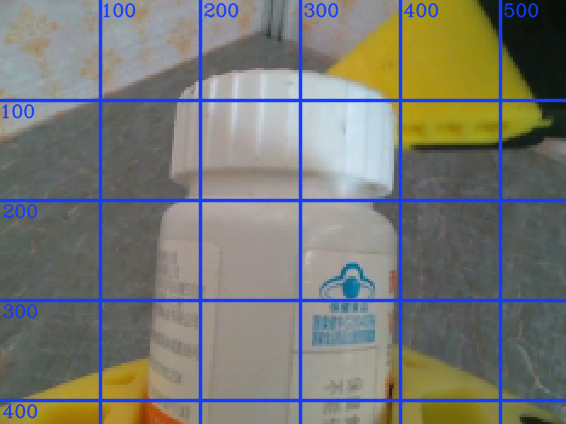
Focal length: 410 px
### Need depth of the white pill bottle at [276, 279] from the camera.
6.0 centimeters

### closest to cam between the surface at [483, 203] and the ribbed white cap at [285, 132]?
the ribbed white cap at [285, 132]

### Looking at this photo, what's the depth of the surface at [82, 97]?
51.9 centimeters

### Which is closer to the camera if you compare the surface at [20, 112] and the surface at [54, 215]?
the surface at [54, 215]

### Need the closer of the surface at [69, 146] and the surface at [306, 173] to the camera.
the surface at [306, 173]

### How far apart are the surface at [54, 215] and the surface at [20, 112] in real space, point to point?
16.5 centimeters

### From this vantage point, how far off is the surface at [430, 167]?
50.9 centimeters

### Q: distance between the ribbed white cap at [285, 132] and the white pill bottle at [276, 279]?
2.2 centimeters

